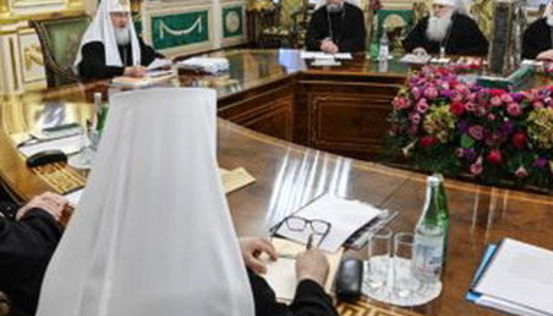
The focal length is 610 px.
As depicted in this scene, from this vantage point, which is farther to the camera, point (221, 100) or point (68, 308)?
point (221, 100)

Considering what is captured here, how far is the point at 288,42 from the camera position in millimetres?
9391

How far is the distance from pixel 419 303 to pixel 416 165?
4.94ft

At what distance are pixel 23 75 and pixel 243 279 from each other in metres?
6.66

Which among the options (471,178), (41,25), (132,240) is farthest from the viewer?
(41,25)

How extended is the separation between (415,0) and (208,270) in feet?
27.4

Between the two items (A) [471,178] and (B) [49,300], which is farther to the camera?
(A) [471,178]

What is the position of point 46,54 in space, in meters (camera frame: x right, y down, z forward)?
(-1.68, -0.76, 4.37)

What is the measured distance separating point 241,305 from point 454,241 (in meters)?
0.89

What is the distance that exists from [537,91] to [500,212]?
0.92 meters

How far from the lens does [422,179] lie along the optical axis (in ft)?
7.64

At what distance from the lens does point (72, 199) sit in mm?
2110

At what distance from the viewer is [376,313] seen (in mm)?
1476

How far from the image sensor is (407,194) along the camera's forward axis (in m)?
2.19

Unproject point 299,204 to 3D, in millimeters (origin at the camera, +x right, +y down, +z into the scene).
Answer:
(77, 158, 2090)

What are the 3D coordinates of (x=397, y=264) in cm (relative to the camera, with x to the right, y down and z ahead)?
(32, 29, 166)

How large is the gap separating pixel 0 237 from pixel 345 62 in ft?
11.6

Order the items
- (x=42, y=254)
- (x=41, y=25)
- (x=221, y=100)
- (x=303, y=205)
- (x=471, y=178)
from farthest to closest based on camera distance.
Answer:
(x=41, y=25), (x=221, y=100), (x=471, y=178), (x=303, y=205), (x=42, y=254)

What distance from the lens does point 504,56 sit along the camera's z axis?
155 inches

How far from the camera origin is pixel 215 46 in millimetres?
9803

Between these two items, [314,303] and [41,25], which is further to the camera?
[41,25]

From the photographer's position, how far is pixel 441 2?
5.23 meters

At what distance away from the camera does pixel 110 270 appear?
41.7 inches
